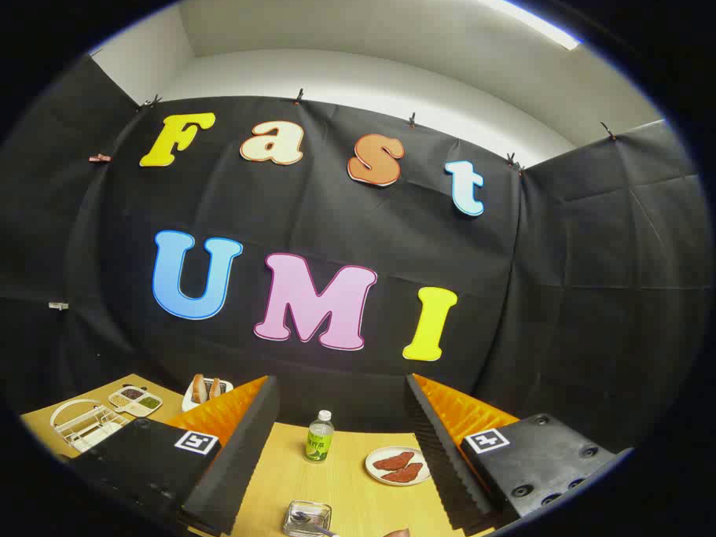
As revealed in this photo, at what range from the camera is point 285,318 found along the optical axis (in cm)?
73.6

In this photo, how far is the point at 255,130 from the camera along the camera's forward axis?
784 millimetres

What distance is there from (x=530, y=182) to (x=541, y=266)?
1.608 ft

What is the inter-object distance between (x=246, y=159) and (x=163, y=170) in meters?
0.35

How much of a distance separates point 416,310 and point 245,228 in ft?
2.06

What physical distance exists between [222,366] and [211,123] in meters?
1.05

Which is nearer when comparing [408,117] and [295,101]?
[295,101]

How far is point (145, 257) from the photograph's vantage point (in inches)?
25.73

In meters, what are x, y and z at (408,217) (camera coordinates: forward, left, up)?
(0.859, -0.174, 0.202)

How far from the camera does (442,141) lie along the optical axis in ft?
3.11

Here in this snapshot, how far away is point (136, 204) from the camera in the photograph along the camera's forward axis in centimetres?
65.7

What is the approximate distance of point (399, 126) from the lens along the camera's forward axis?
90.9 centimetres

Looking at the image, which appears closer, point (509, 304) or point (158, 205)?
point (158, 205)

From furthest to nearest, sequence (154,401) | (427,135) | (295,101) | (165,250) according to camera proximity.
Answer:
(427,135) → (295,101) → (165,250) → (154,401)

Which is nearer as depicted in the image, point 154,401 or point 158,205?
point 154,401

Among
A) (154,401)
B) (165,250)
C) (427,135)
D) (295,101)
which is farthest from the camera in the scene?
(427,135)

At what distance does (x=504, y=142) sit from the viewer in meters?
1.09

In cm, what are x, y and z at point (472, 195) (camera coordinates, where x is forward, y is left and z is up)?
(93.5, -46.7, 34.1)

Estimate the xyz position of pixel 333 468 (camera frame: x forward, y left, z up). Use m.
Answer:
(0.447, 0.052, -0.571)

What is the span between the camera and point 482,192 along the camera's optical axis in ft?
3.12

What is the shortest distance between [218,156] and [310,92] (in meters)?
0.57

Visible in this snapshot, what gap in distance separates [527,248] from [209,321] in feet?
4.07

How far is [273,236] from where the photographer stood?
759mm
